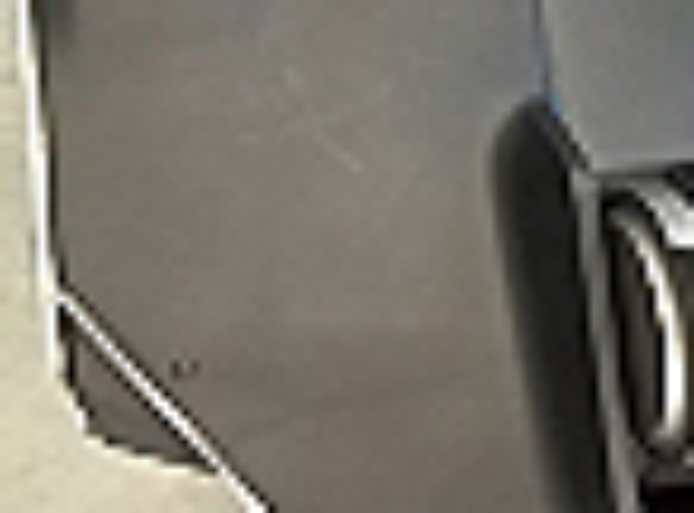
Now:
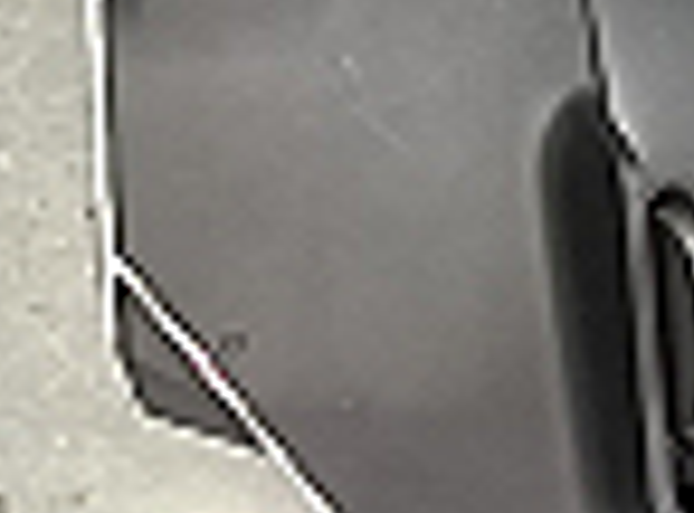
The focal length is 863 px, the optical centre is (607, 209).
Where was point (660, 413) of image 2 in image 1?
[621, 416]
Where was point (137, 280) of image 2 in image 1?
[80, 309]
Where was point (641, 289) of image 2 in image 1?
[595, 295]
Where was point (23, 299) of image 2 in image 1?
out of view
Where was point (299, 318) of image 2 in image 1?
[250, 341]
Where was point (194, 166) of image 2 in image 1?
[136, 191]
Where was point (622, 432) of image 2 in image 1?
[584, 440]
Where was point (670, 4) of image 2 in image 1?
[621, 4]
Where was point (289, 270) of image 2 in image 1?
[239, 293]
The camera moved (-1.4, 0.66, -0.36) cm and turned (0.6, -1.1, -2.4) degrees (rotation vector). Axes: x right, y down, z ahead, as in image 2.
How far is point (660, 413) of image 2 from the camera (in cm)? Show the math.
In image 1: (621, 416)
Lens distortion: small
Without the rotation = (621, 416) rotated by (-0.6, 1.1, 2.4) degrees = (629, 426)
Parallax in x = 629 - 660 = -31 px
Pixels from centre = 629 - 607 = 22 px
Depth = (focal length * move right - pixels from centre * move ahead) / parallax = (863 * (-1.4) - 22 * (-0.36)) / (-31) = (-1208.2 - (-7.92)) / (-31) = -1200.28 / (-31) = 38.7 cm
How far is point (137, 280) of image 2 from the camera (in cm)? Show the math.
In image 1: (80, 309)
Lens distortion: small
Without the rotation = (80, 309) rotated by (-0.6, 1.1, 2.4) degrees = (98, 295)
Parallax in x = 98 - 137 = -39 px
Pixels from centre = 98 - 607 = -509 px
Depth = (focal length * move right - pixels from centre * move ahead) / parallax = (863 * (-1.4) - (-509) * (-0.36)) / (-39) = (-1208.2 - 183.24) / (-39) = -1391.44 / (-39) = 35.7 cm
